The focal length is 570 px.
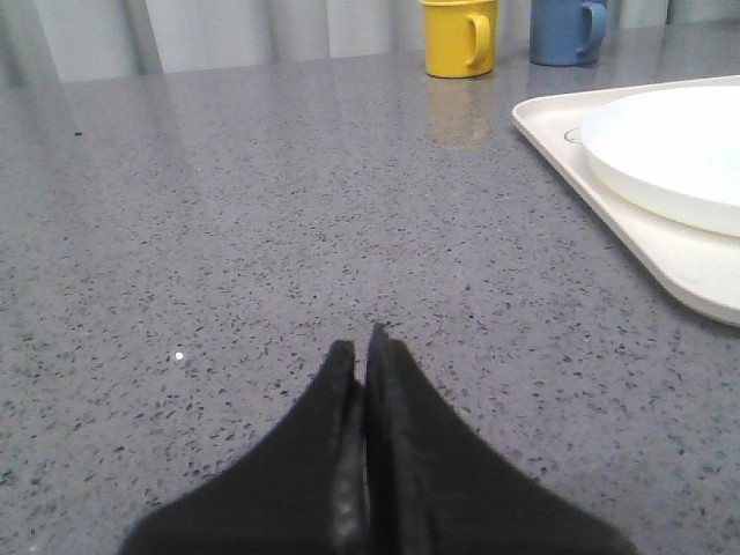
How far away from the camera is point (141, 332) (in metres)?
0.23

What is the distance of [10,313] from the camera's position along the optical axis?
255 millimetres

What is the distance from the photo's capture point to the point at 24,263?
0.29 metres

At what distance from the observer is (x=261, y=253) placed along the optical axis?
283 millimetres

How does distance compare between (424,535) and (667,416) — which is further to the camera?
(667,416)

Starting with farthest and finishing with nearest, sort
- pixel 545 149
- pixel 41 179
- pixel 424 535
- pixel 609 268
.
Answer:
pixel 41 179, pixel 545 149, pixel 609 268, pixel 424 535

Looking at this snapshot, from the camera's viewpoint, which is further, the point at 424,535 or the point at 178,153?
the point at 178,153

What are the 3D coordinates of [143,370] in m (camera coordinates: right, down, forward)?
(-0.085, 0.044, 0.214)

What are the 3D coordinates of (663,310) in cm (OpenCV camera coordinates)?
(11.2, 2.2, 21.9)

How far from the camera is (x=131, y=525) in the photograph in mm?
157

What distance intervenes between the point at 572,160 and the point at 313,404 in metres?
0.30

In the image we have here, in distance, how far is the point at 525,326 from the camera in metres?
0.22

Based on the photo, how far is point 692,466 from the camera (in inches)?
6.27

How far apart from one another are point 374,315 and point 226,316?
63mm

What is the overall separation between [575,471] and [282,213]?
0.21 m

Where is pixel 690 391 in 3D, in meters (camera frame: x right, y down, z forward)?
(0.102, 0.045, 0.183)

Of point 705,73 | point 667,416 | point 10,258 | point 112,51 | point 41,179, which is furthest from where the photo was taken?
point 112,51

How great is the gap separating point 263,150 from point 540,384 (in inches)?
11.32

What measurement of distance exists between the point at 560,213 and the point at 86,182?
307 millimetres

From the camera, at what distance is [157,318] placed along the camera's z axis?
24.2 centimetres

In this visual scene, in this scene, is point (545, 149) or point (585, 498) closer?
point (585, 498)

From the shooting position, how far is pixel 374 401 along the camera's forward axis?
105 mm

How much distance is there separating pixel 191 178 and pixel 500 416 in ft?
0.90
